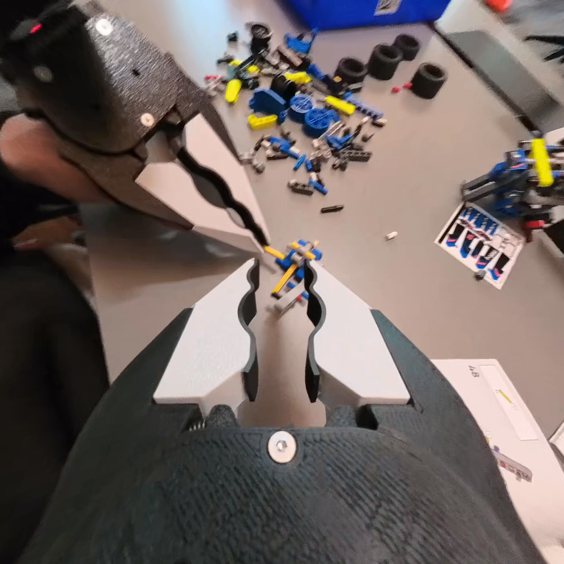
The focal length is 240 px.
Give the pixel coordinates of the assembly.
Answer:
(300, 256)

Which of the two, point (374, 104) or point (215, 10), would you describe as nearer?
point (374, 104)

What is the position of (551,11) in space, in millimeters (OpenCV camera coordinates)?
(2574, -2591, 2262)

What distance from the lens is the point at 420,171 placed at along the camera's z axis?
29.0 centimetres

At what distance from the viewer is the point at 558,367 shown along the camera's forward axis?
8.60 inches

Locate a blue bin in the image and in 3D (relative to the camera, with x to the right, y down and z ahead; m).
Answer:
(366, 12), at (0.133, -0.424, 0.372)

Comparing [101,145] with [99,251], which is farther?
[99,251]

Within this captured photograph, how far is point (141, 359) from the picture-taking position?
2.86 inches

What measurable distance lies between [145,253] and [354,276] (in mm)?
193

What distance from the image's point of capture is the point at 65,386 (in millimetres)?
163

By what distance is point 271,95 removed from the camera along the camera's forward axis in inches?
10.58

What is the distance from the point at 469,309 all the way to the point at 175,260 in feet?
0.926

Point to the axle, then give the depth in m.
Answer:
[274,251], 0.203 m

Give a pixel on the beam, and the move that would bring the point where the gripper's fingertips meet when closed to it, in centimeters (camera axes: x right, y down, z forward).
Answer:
(287, 302), offset (0.4, 3.1, 4.5)

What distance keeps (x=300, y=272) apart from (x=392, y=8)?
19.42 inches

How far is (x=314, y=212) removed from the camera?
0.249 m

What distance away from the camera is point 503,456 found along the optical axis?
0.169 metres

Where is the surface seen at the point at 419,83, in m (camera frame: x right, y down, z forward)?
(0.192, -0.278, 0.331)

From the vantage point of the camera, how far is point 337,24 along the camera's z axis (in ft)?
1.222

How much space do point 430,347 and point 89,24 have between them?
0.310 m

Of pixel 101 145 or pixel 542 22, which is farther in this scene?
pixel 542 22
